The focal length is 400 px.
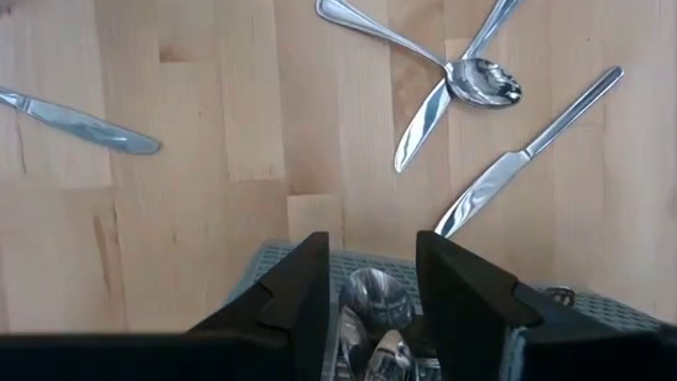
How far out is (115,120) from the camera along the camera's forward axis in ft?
1.046

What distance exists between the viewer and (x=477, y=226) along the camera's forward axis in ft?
1.152

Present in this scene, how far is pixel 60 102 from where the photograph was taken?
0.314 meters

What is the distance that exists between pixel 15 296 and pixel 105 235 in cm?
8.8

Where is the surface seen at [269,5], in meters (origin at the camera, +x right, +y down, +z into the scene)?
(-0.056, -0.150, 0.321)

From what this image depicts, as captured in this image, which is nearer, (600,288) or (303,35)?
(303,35)

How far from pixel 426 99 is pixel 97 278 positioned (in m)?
0.310

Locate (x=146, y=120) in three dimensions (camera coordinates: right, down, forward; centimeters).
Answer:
(-15.5, -5.7, 32.1)

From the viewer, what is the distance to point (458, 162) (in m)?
0.345

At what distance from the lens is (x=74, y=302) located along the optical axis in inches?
12.90

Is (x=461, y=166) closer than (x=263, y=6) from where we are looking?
No

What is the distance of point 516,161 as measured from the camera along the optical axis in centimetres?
34.7

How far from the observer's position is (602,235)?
361mm

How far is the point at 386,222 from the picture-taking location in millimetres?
344

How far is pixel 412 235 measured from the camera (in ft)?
1.137

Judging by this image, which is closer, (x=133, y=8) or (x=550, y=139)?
(x=133, y=8)

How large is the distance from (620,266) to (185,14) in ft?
1.429

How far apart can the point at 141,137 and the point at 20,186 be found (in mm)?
104

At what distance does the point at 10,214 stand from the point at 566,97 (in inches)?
18.64

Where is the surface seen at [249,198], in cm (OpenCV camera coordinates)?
(-7.4, 0.6, 33.3)

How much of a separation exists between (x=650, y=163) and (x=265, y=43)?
353mm
